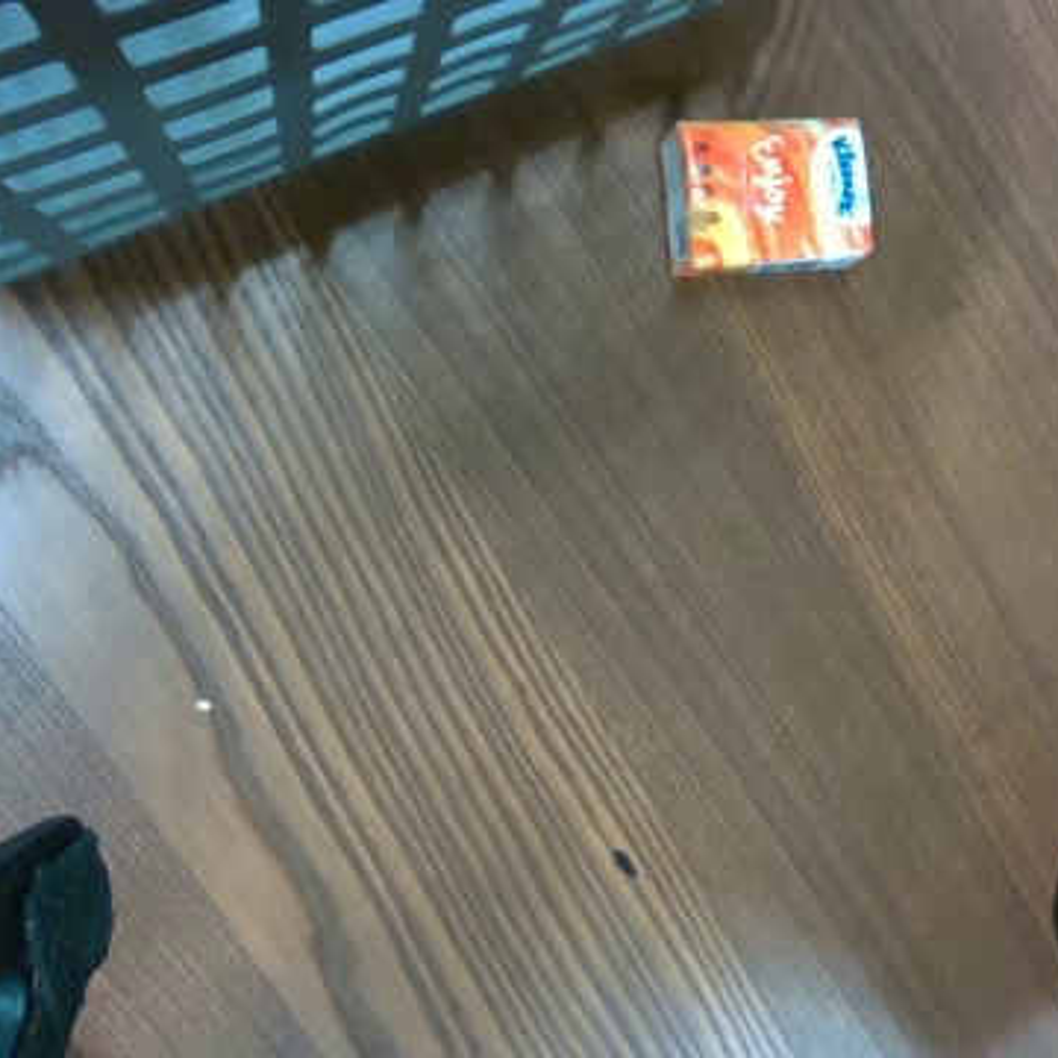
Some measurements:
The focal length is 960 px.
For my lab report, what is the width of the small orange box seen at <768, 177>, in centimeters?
5.3 cm
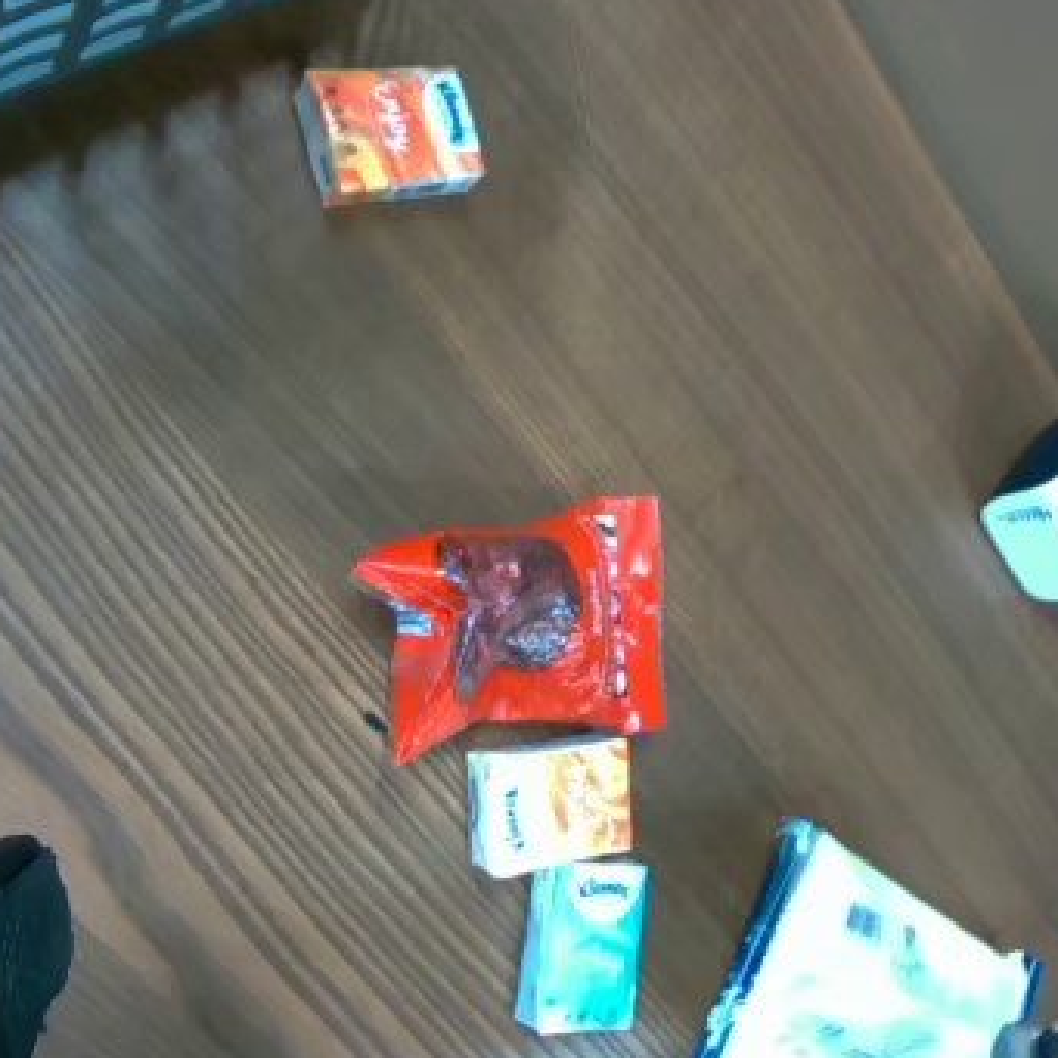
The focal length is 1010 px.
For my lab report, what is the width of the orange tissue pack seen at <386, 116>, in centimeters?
7.5 cm
